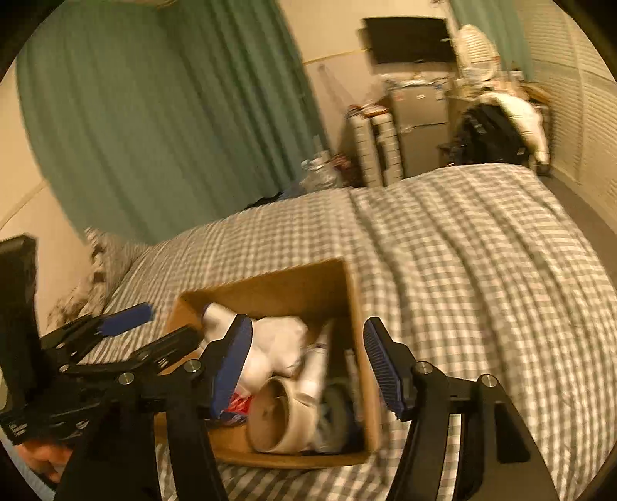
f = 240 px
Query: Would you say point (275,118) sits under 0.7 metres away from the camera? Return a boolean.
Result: false
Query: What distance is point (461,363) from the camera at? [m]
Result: 0.195 metres, roughly.
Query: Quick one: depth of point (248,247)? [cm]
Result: 45.6 centimetres from the camera.
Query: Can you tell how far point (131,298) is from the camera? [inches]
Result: Roughly 19.1 inches.
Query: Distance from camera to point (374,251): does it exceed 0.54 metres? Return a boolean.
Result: false
